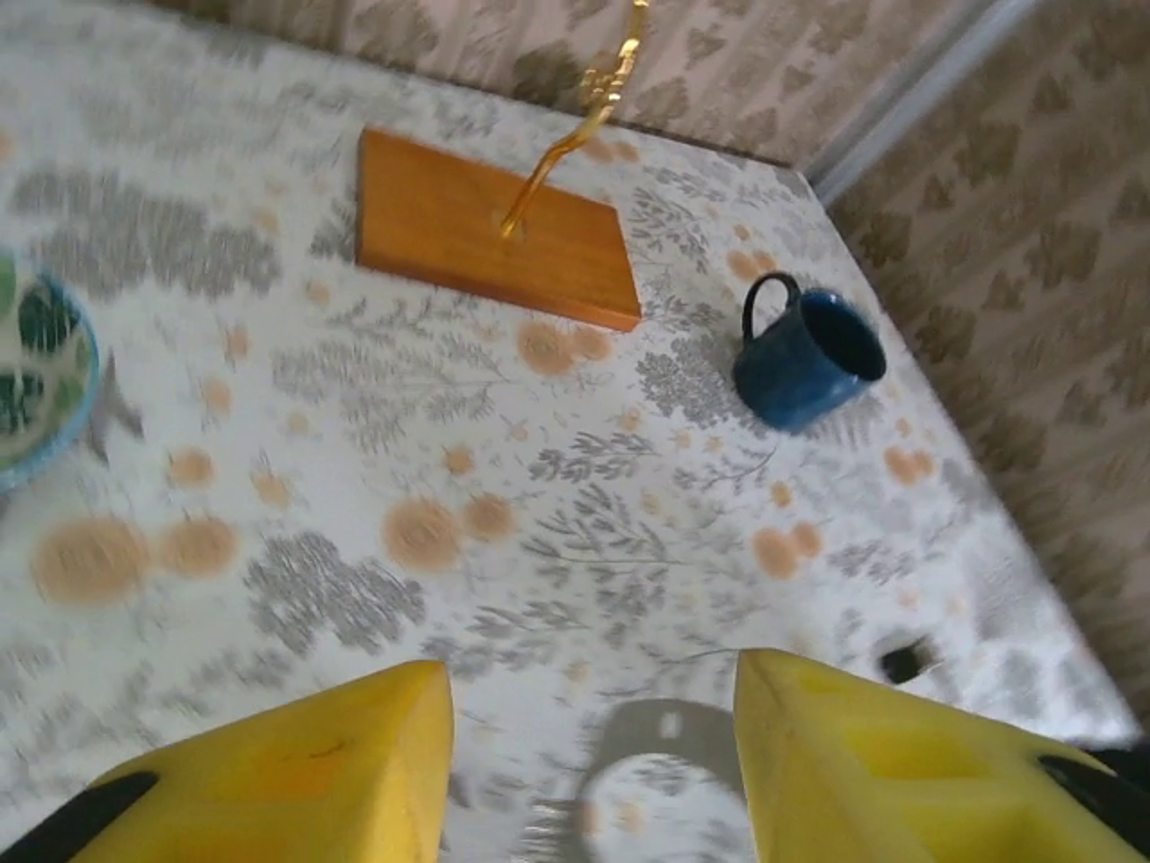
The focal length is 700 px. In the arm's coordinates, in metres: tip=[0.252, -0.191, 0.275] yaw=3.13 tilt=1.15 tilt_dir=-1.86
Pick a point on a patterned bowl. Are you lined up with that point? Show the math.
Patterned bowl: pixel (49, 355)
Where the gripper would land if lowered vertically: (256, 847)
Error right in the image ≈ -0.135 m
Error up in the image ≈ 0.175 m
Image right, in the arm's axes = (cos(yaw), sin(yaw)) = (cos(3.13), sin(3.13)) = (-1.000, 0.012)
Image up, in the arm's axes = (-sin(yaw), cos(yaw)) = (-0.012, -1.000)
Move = error right * image right + error up * image up = -0.135 * (-1.000, 0.012) + 0.175 * (-0.012, -1.000) = (0.133, -0.177) m
Target = tip + move = (0.252, -0.191) + (0.133, -0.177) = (0.385, -0.368) m
Distance to move = sqrt(0.133^2 + (-0.177)^2) = 0.221 m
Lined up (within 0.02 m)? 0.221 >= 0.02, so no
